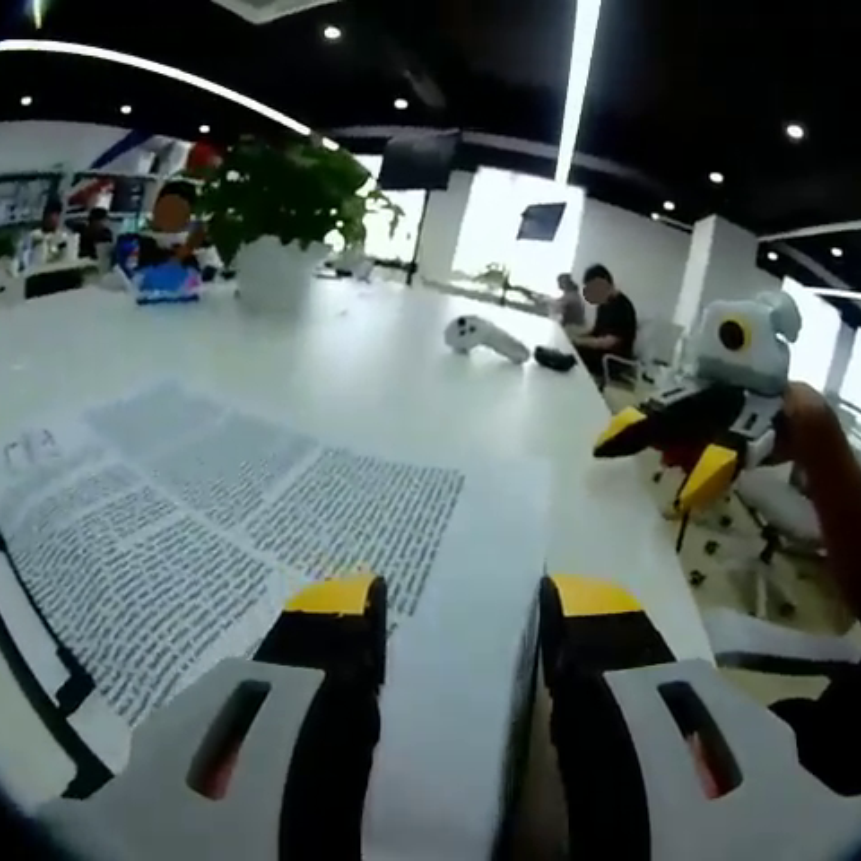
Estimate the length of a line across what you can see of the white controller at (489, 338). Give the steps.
True size ≈ 12.2 cm
Edge pixels: (445, 330), (524, 345)
Size in the image = √((524 − 445)² + (345 − 330)²) = 80 px
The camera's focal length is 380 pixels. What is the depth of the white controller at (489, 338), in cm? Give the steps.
Depth = focal length × true size ÷ size in the image = 380 × 12.2 ÷ 80 = 58.0 cm
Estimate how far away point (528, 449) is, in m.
0.289
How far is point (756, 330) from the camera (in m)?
0.204
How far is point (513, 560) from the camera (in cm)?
14.9
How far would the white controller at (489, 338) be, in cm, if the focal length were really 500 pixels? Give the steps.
Depth = focal length × true size ÷ size in the image = 500 × 12.2 ÷ 80 = 76.2 cm
